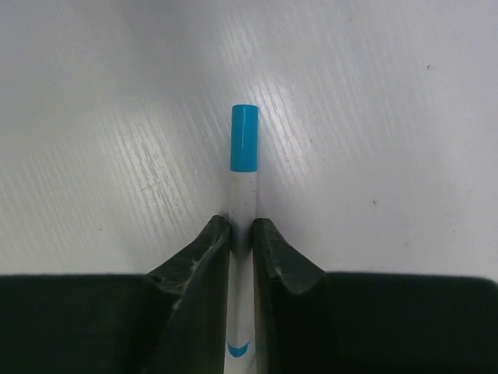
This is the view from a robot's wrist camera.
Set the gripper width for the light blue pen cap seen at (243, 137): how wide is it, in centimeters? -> 1.2
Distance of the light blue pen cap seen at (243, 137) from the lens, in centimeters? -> 13.3
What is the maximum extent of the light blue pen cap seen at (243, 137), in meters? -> 0.029
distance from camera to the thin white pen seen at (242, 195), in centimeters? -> 13.6
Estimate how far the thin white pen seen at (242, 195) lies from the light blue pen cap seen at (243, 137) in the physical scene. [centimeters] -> 2.5
